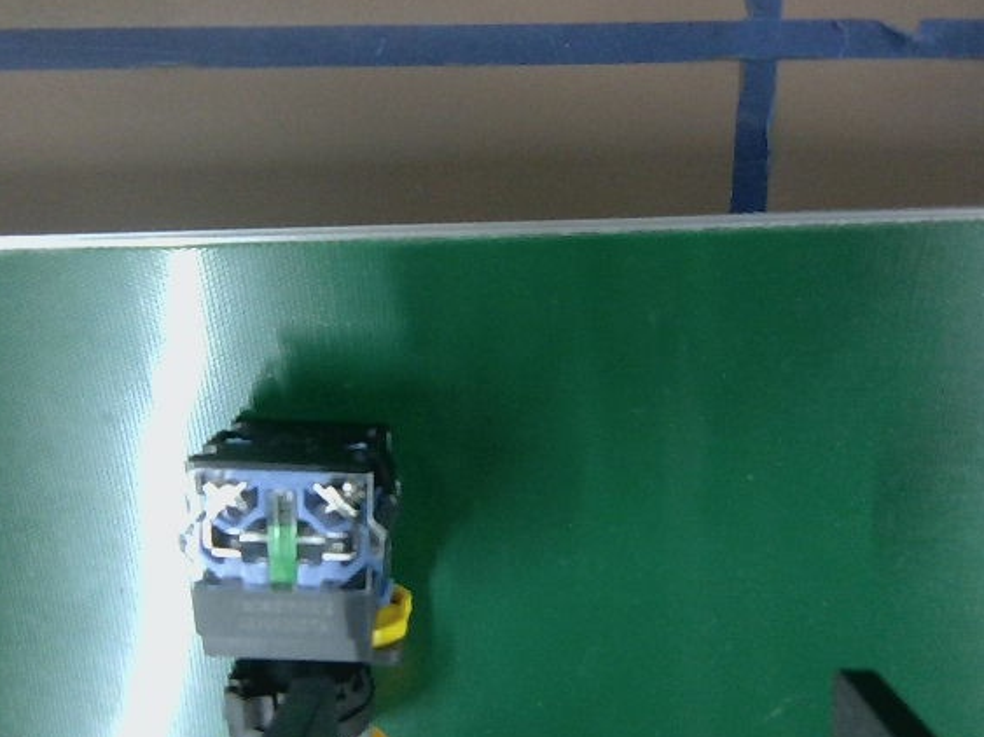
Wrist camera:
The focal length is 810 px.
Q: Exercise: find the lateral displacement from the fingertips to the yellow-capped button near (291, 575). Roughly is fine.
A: Left by 6cm.
